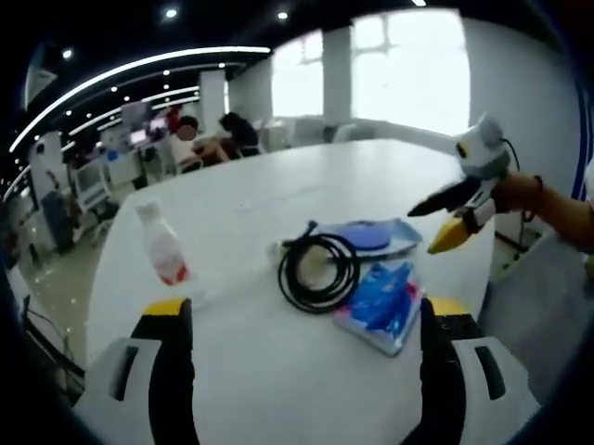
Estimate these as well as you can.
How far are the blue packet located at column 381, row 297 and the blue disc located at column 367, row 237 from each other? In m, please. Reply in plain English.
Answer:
The distance of the blue packet located at column 381, row 297 from the blue disc located at column 367, row 237 is about 0.16 m.
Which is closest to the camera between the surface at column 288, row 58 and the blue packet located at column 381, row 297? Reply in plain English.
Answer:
Of the surface at column 288, row 58 and the blue packet located at column 381, row 297, the lower depth value goes to the blue packet located at column 381, row 297.
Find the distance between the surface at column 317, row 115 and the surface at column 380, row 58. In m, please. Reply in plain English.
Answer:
The surface at column 317, row 115 and the surface at column 380, row 58 sit about 1.58 m from each other.
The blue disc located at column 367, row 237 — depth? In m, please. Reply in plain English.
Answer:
The estimated depth of the blue disc located at column 367, row 237 from the camera is 0.38 m.
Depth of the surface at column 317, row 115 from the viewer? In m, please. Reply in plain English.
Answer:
From the viewpoint of this photo, the surface at column 317, row 115 is 3.22 m away.
